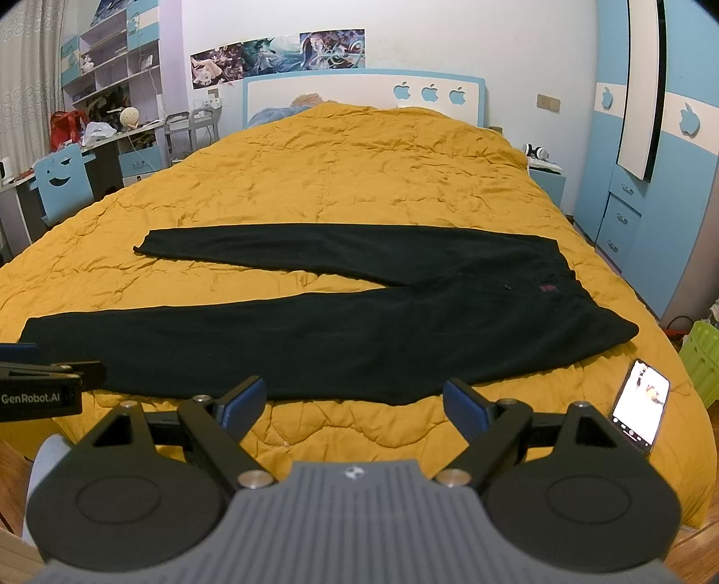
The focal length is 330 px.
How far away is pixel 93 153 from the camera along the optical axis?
66.57 inches

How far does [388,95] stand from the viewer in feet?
5.979

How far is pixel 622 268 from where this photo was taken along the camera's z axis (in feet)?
4.835

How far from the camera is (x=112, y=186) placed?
6.236ft

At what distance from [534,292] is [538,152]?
174.2 cm

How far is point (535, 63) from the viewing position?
1.545m

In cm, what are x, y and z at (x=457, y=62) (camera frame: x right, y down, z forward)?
(65.6, -151.6, 166.3)

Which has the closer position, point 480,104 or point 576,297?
point 576,297

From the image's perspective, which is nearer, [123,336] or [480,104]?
[123,336]

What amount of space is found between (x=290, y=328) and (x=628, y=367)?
0.468m

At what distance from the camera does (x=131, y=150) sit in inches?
71.98

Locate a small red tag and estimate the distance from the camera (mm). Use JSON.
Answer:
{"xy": [548, 288], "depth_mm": 494}

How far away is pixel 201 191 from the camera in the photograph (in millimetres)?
919

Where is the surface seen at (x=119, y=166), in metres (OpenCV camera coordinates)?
(-1.743, -0.989, 1.887)

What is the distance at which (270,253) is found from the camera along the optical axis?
589 mm

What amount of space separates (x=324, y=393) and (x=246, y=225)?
0.510 meters

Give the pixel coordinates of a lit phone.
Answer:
(641, 404)

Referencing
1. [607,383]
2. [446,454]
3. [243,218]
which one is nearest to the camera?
[446,454]

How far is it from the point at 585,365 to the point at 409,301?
0.853ft
